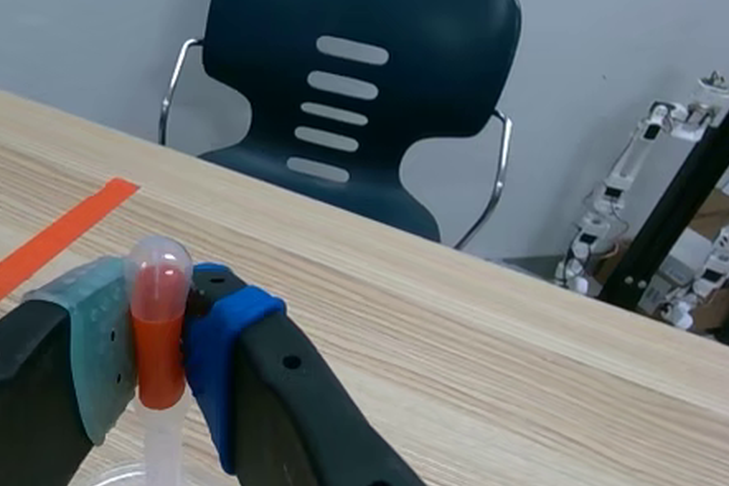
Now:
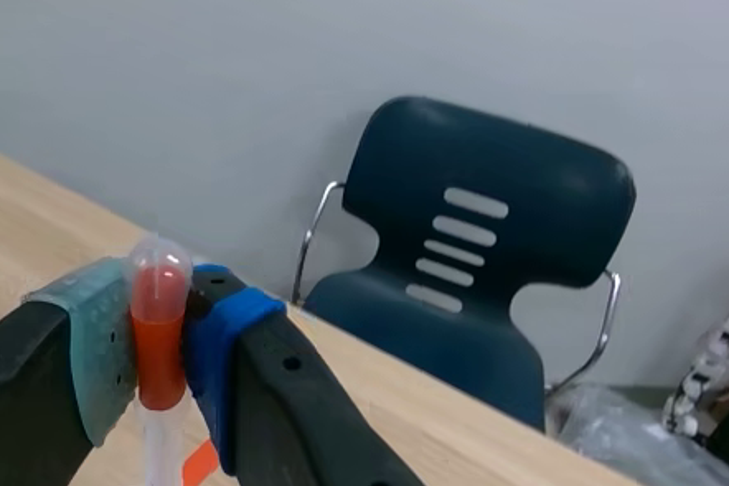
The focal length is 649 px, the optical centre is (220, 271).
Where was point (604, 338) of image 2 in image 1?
[499, 185]
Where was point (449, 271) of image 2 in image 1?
[331, 136]
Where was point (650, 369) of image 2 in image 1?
[539, 239]
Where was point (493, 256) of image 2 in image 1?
[377, 112]
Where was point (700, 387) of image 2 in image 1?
[587, 249]
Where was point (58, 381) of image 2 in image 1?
on the gripper
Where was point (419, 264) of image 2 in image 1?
[298, 132]
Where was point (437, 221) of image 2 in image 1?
[312, 78]
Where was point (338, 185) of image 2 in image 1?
[196, 42]
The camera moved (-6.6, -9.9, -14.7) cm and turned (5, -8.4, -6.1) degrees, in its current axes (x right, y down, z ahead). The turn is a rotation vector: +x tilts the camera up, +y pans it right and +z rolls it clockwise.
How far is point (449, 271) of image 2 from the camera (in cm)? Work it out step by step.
Match in image 1: (331, 136)
Lens distortion: small
Without the rotation = (331, 136) rotated by (-5, 8.4, 6.1) degrees = (441, 208)
Disparity in y = 208 - 271 = -63 px
Pixels from centre = 208 - 271 = -63 px
Depth = (focal length * move down - pixels from centre * move ahead) / disparity = (649 * (-9.9) - (-63) * (-14.7)) / (-63) = (-6425.1 - 926.1) / (-63) = -7351.2 / (-63) = 116.7 cm
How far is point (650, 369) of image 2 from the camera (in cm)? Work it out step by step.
Match in image 1: (539, 239)
Lens distortion: too large to triangulate
Depth ~ 161.7 cm
